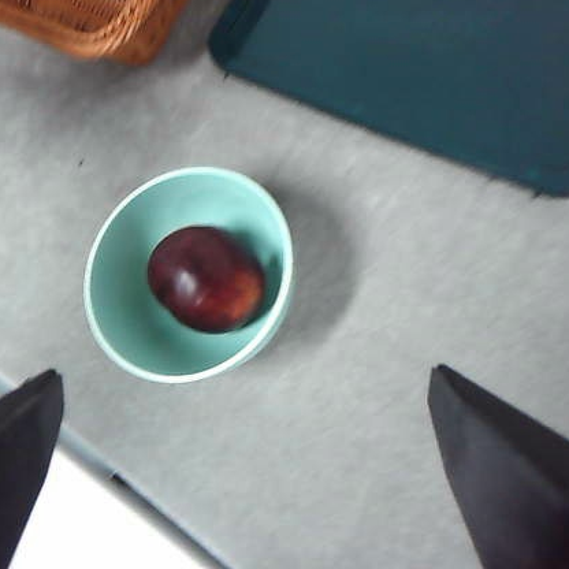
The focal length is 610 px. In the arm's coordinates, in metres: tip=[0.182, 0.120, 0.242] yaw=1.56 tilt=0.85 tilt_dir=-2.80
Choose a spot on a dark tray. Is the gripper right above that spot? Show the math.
Dark tray: pixel (454, 36)
Where the gripper would land: (405, 462)
Offset right in the picture ≈ 0.054 m
Offset up in the picture ≈ 0.244 m
Picture right, in the arm's axes = (cos(yaw), sin(yaw)) = (cos(1.56), sin(1.56)) = (0.011, 1.000)
Picture up, in the arm's axes = (-sin(yaw), cos(yaw)) = (-1.000, 0.011)
Move = offset right × picture right + offset up × picture up = 0.054 × (0.011, 1.000) + 0.244 × (-1.000, 0.011) = (-0.243, 0.057) m
Target = tip + move = (0.182, 0.120) + (-0.243, 0.057) = (-0.061, 0.177) m
Length of the move = √((-0.243)² + 0.057²) = 0.250 m
Lined up (within 0.02 m)? 0.250 ≥ 0.02, so no
